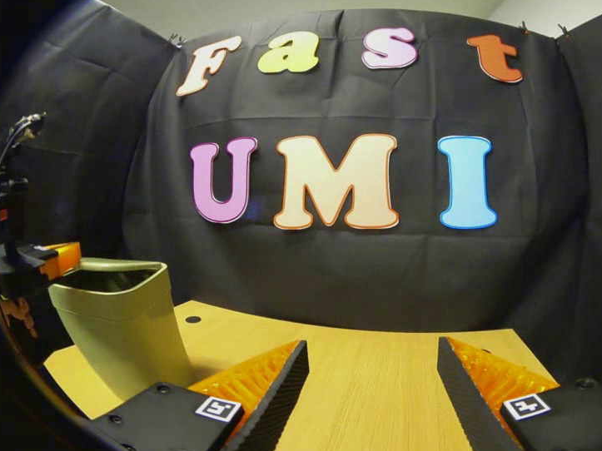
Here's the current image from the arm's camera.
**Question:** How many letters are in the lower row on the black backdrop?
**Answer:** Three

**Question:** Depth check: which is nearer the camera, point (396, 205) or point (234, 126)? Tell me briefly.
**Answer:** Looks like point (396, 205).

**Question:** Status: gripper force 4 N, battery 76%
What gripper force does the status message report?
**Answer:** The reported gripper force is 4 N.

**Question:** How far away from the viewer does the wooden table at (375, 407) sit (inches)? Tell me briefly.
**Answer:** Maybe 13.6 inches.

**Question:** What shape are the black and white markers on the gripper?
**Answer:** Square

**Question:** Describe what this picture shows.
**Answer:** A gripper with two black and orange fingers is over a light wooden table, with a greenish bin on the left and colorful letters on a black cloth backdrop.

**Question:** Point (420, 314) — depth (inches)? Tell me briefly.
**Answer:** Close to 24.8 inches.

